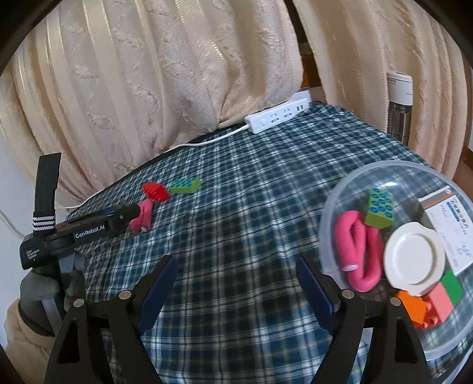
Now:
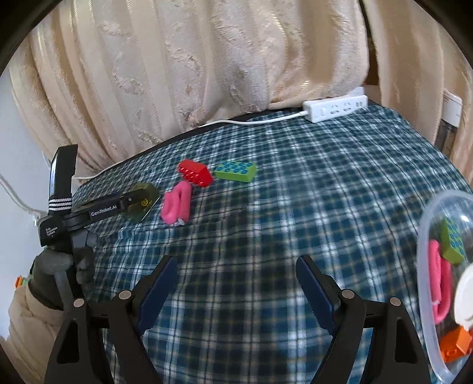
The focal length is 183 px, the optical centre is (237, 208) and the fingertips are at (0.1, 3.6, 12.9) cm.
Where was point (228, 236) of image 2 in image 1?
[174, 234]
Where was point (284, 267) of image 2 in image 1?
[211, 251]
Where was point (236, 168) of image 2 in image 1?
[184, 183]
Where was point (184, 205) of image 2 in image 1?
[146, 217]
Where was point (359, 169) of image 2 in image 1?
[285, 165]
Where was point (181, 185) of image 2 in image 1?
[145, 202]
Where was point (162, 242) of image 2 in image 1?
[131, 246]
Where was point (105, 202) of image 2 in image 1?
[90, 222]
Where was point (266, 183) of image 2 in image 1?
[206, 191]
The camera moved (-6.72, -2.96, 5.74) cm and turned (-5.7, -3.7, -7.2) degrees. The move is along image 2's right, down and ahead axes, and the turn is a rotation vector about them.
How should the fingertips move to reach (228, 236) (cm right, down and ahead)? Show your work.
Match in image 1: (174, 234)
Lens distortion: too large to triangulate
Depth by eye ≈ 20.7 cm
Right of the camera = (x - centre x) × depth / focal length = (228 - 237) × 20.7 / 183 = -1.0 cm
Down from the camera = (y - centre y) × depth / focal length = (236 - 208) × 20.7 / 183 = 3.2 cm
Offset = (right, down, depth) - fingertips = (-1.0, 3.2, 20.7) - (0.1, 3.6, 12.9) = (-1.1, -0.4, 7.8) cm
Between the fingers? no
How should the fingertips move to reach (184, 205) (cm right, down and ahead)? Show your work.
Match in image 1: (146, 217)
Lens distortion: too large to triangulate
Depth by eye ≈ 24.6 cm
Right of the camera ≈ -7.4 cm
Down from the camera ≈ -0.3 cm
Offset = (right, down, depth) - fingertips = (-7.4, -0.3, 24.6) - (0.1, 3.6, 12.9) = (-7.5, -3.9, 11.7) cm
Between the fingers? no
